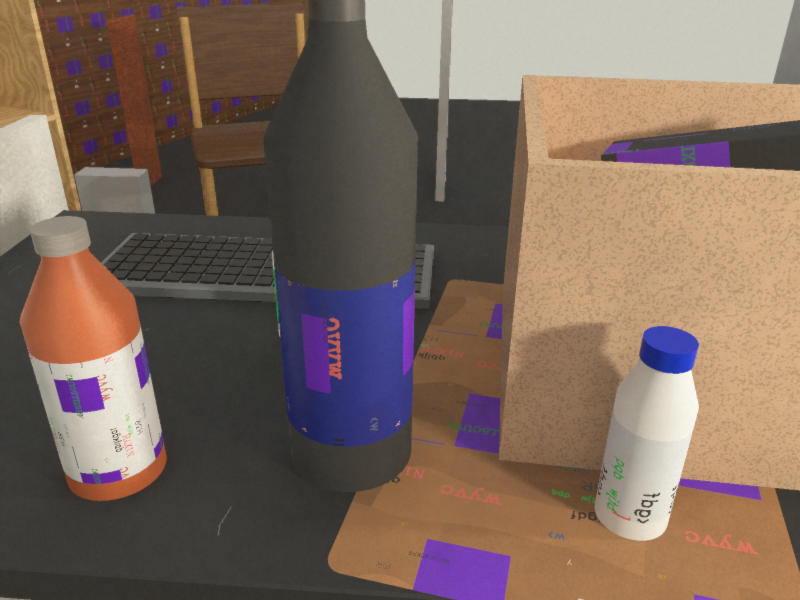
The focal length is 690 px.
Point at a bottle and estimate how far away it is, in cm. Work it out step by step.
Pixel: (344, 255)
Opposite edges: (273, 246), (415, 246)
Size in the image = 415 − 273 = 142 px
True size ≈ 8.3 cm
Distance from the camera = focal length × true size ÷ size in the image = 690 × 8.3 ÷ 142 = 40.3 cm
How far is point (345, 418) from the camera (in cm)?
44.1
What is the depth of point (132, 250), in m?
0.77
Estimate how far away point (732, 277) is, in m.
0.41
